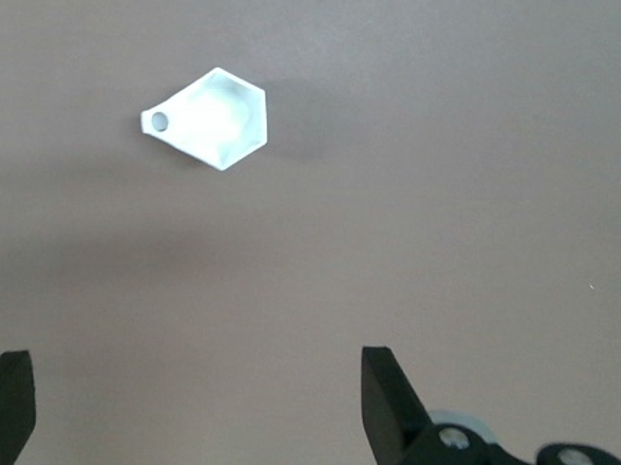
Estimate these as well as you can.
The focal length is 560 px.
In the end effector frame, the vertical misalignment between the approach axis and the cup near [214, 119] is 5.2 centimetres up.
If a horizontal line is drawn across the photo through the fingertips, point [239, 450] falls below it.
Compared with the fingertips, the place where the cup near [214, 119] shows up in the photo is higher.
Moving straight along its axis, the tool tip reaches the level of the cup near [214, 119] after 35.0 centimetres.
